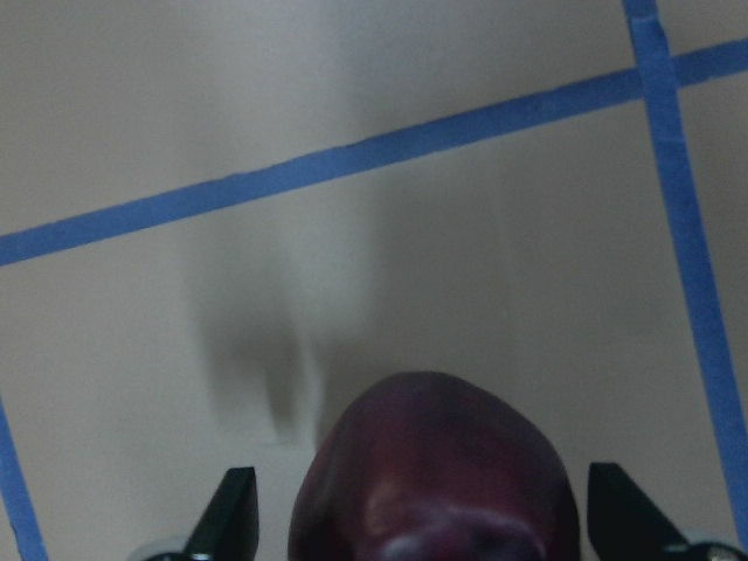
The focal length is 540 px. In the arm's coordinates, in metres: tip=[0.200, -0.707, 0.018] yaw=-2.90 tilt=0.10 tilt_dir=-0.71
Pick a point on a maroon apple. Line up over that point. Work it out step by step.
Maroon apple: at (433, 455)
Going straight down, the gripper lands at: (419, 477)
Error right in the image ≈ 0.003 m
Error up in the image ≈ 0.013 m
Image right, in the arm's axes = (cos(yaw), sin(yaw)) = (cos(-2.90), sin(-2.90)) = (-0.971, -0.239)
Image up, in the arm's axes = (-sin(yaw), cos(yaw)) = (0.239, -0.971)
Move = error right · image right + error up · image up = 0.003 · (-0.971, -0.239) + 0.013 · (0.239, -0.971) = (0.000, -0.013) m
Target = tip + move = (0.200, -0.707) + (0.000, -0.013) = (0.200, -0.720) m
Length of the move = √(0.000² + (-0.013)²) = 0.013 m
Lined up before the move (within 0.02 m)? 0.013 < 0.02, so yes
